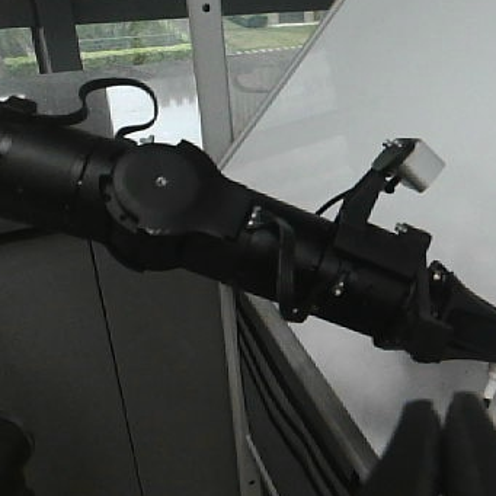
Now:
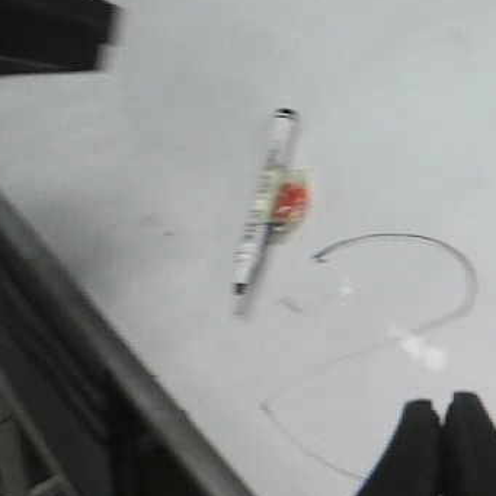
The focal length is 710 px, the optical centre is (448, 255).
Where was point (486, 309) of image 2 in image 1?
out of view
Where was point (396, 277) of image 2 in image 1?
out of view
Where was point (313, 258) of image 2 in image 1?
out of view
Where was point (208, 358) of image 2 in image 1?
hidden
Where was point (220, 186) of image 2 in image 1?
hidden
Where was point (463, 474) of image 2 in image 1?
on the gripper
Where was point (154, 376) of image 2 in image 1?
out of view
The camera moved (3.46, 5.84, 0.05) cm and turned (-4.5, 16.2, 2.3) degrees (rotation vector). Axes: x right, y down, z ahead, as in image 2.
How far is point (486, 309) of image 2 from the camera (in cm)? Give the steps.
In image 1: out of view, so can't triangulate
Estimated depth ≈ 40.5 cm
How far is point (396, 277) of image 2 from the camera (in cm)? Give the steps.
In image 1: out of view, so can't triangulate
Estimated depth ≈ 43.7 cm
